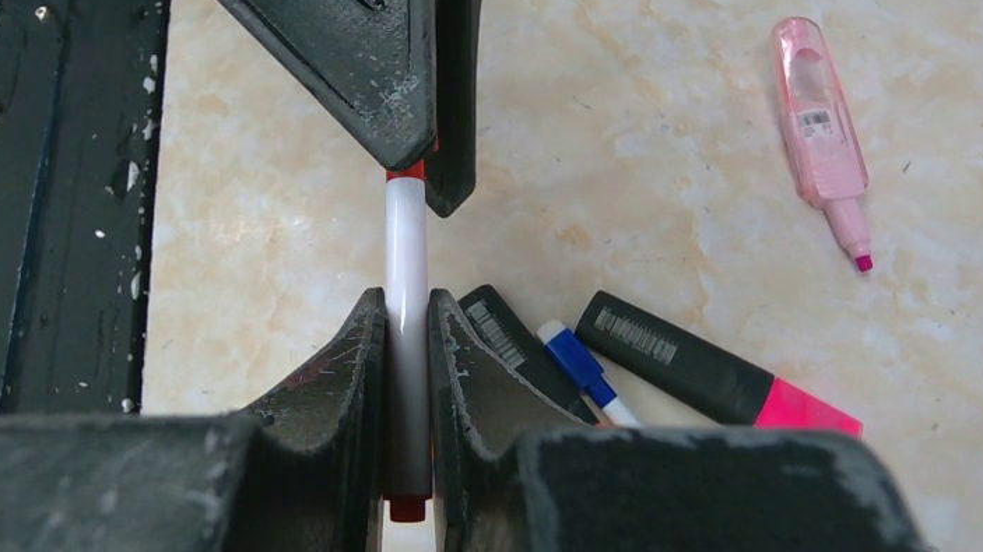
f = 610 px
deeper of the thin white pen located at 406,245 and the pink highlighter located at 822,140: the pink highlighter
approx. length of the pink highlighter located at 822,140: 117 mm
